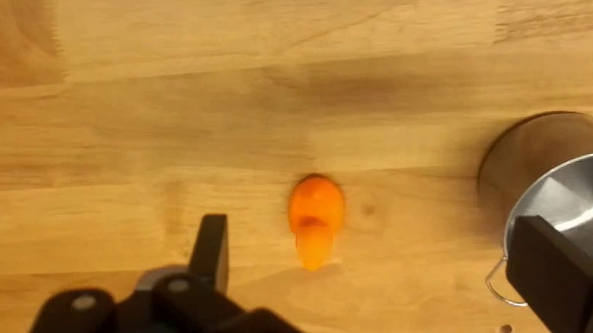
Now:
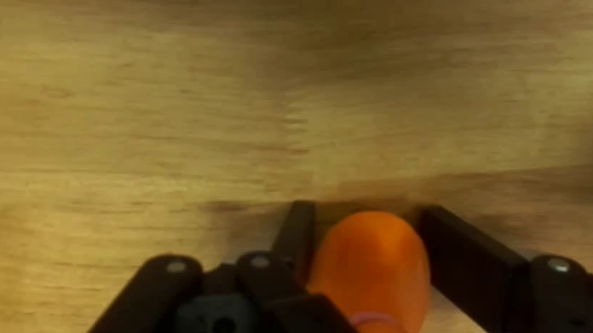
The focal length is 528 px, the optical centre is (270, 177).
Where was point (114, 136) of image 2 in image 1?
[230, 150]
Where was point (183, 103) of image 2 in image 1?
[261, 137]
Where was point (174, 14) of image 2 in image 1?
[259, 102]
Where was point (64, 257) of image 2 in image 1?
[203, 203]
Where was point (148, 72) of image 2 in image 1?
[246, 124]
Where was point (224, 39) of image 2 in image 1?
[280, 112]
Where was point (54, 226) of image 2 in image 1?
[199, 189]
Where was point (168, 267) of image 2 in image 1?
on the gripper
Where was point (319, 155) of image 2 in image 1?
[321, 160]
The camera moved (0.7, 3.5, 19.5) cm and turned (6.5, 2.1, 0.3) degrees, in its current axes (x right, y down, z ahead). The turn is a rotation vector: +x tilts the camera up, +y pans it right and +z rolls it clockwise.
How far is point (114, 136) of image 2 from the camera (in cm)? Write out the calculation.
In image 1: (230, 150)
Lens distortion: small
Without the rotation = (230, 150) rotated by (-6.5, -2.1, -0.3) degrees = (210, 210)
Disparity in x = 210 − 114 = 96 px
Pixels from centre = 210 − 270 = -60 px
Depth = (focal length × move right − pixels from centre × move ahead) / disparity = (528 × 0.7 − (-60) × 19.5) / 96 = (369.6 − (-1170)) / 96 = 1539.6 / 96 = 16.0 cm
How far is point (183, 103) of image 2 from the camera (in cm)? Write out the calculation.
In image 1: (261, 137)
Lens distortion: small
Without the rotation = (261, 137) rotated by (-6.5, -2.1, -0.3) degrees = (242, 197)
Disparity in y = 197 − 103 = 94 px
Pixels from centre = 197 − 177 = 20 px
Depth = (focal length × move down − pixels from centre × move ahead) / disparity = (528 × 3.5 − 20 × 19.5) / 94 = (1848 − 390) / 94 = 1458 / 94 = 15.5 cm
